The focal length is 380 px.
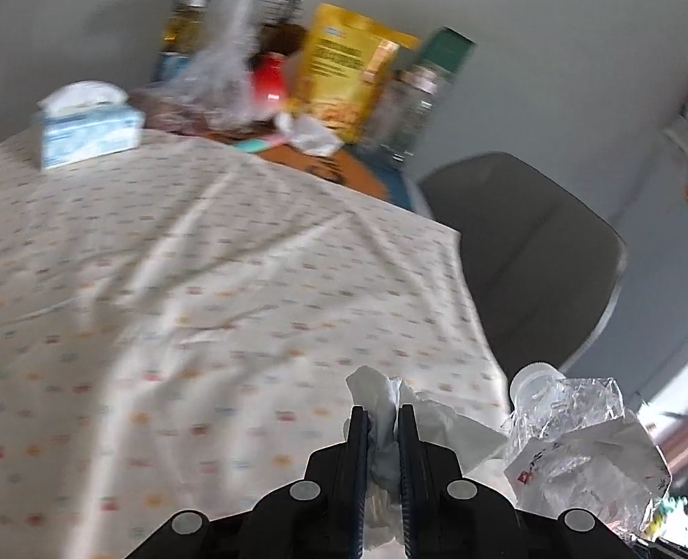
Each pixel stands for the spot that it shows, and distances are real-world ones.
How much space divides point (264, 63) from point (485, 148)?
2.054 ft

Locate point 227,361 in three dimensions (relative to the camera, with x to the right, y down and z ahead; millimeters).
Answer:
(-79, 53, 245)

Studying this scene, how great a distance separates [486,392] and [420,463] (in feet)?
0.866

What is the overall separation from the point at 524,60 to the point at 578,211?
46.5 cm

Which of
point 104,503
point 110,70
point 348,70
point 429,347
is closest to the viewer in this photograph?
point 104,503

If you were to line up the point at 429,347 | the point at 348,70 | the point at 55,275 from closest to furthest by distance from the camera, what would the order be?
the point at 55,275, the point at 429,347, the point at 348,70

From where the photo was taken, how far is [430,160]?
0.991 meters

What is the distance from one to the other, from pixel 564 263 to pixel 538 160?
461 millimetres

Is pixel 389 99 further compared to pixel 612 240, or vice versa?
pixel 389 99

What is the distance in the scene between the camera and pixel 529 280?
692 millimetres

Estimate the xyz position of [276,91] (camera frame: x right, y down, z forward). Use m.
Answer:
(-0.135, -0.363, 0.666)

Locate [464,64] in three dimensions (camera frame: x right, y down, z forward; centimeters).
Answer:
(29.2, -56.1, 84.0)

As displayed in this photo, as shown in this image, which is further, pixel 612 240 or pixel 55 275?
pixel 612 240

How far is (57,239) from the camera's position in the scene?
0.270m

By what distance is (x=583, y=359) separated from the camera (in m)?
1.020

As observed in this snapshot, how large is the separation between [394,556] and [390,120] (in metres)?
0.768

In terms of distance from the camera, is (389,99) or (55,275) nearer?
(55,275)

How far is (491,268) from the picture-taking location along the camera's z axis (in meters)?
0.749

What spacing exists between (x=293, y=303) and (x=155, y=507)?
7.91 inches

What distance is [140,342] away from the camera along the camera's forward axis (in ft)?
0.732

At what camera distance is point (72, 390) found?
180 mm

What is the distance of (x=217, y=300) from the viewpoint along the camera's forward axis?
0.948 ft

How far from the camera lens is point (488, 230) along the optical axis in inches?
29.42
